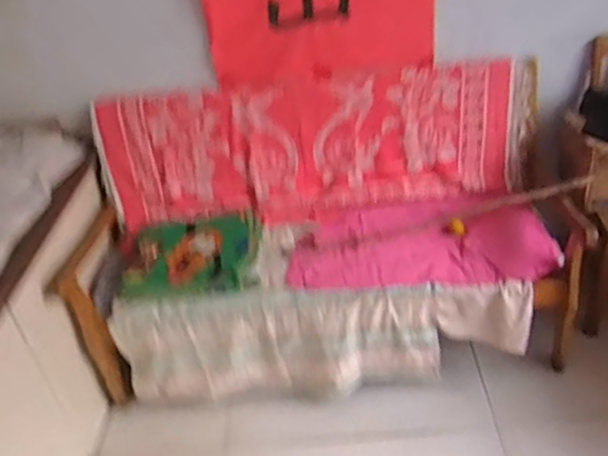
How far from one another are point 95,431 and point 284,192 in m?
0.896

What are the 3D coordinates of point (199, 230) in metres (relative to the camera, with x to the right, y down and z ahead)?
(-0.337, 0.007, 1.947)

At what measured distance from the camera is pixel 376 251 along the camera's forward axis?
179.8cm

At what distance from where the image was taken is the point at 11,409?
4.670 ft

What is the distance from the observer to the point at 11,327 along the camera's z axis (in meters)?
1.446

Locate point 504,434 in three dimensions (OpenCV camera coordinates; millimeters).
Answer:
(557, 574, 1653)

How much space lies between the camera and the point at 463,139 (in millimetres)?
1877

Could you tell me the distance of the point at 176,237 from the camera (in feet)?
6.370

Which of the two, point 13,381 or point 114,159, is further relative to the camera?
point 114,159

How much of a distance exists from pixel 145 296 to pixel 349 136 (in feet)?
2.602

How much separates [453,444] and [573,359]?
483mm

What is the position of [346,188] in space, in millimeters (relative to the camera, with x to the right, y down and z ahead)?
(139, -128, 1945)

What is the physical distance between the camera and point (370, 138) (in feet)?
6.268

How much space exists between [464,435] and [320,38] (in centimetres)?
122.8

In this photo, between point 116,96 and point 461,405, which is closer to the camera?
point 461,405

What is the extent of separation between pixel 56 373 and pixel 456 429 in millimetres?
1102

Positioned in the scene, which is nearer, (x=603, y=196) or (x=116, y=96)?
(x=603, y=196)

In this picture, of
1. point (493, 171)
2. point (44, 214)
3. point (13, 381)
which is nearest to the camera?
point (13, 381)

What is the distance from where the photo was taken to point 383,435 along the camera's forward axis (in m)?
1.704

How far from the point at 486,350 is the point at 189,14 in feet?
4.379

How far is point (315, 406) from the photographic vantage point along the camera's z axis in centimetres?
179.8

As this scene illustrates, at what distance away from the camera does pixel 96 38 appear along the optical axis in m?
1.838

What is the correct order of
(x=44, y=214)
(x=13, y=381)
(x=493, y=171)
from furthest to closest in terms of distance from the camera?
1. (x=493, y=171)
2. (x=44, y=214)
3. (x=13, y=381)
